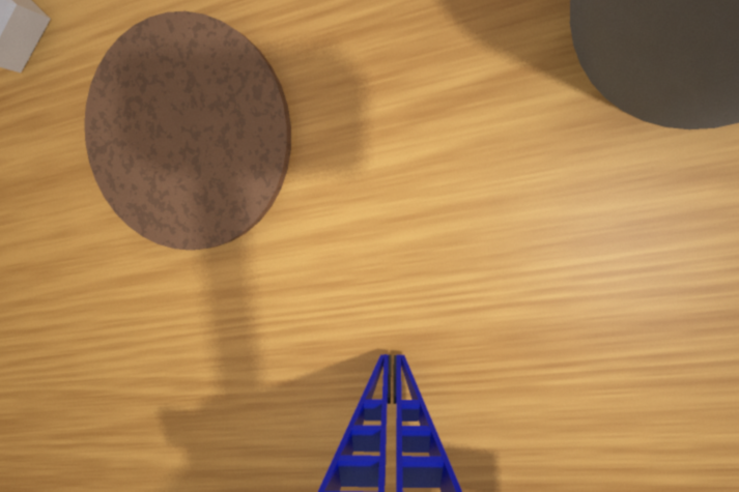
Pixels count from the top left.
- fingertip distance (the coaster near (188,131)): 12.2 cm
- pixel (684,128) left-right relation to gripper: Right
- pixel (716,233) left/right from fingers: 10.5 cm to the right
